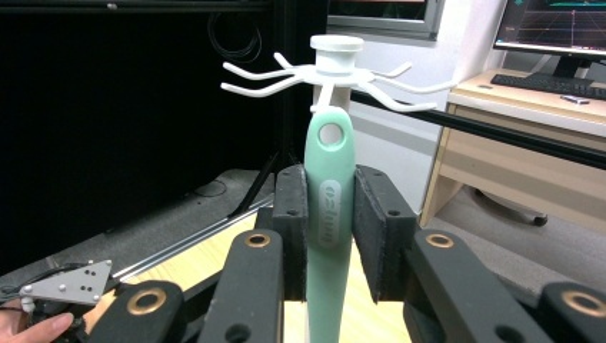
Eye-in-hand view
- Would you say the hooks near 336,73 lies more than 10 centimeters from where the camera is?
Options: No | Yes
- Yes
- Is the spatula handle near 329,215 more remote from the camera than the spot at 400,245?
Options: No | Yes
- Yes
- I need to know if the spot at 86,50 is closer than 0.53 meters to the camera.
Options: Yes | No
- No
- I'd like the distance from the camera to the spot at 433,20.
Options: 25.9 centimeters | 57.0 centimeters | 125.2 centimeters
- 125.2 centimeters
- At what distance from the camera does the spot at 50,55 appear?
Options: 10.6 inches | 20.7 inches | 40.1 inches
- 40.1 inches
